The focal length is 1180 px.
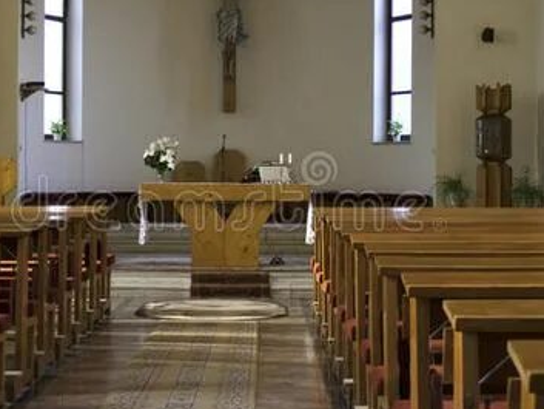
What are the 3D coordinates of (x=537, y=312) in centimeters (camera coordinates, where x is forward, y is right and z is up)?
(240, 53, -22)

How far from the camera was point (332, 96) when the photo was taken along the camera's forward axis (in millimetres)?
15423

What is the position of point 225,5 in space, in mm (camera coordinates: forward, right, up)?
(15413, -607, 2609)

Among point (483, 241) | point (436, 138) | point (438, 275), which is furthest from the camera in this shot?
point (436, 138)

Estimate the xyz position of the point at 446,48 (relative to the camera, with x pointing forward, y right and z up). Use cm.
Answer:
(1336, 196, 176)

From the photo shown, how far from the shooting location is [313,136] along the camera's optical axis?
50.5 feet

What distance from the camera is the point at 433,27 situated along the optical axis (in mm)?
13830

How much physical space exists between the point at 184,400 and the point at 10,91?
832cm

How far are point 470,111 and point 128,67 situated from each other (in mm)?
4661

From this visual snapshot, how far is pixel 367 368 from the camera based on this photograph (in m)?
4.42

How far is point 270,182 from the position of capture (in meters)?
10.1

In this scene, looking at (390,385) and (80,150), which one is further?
(80,150)

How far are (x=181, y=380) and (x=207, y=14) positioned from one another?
33.6 ft

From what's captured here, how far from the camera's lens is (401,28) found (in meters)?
15.5

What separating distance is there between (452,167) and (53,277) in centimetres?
733

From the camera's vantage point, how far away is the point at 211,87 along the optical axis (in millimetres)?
15543

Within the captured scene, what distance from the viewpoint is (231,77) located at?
50.2ft

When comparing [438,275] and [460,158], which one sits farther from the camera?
[460,158]

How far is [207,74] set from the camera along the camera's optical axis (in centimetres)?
1554

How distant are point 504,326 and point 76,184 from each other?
1314 centimetres

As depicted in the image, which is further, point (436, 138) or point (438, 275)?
point (436, 138)

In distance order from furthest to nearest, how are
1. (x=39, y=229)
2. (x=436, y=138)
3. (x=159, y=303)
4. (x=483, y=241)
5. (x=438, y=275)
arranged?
(x=436, y=138) > (x=159, y=303) > (x=39, y=229) > (x=483, y=241) > (x=438, y=275)

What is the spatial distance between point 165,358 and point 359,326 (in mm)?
1882
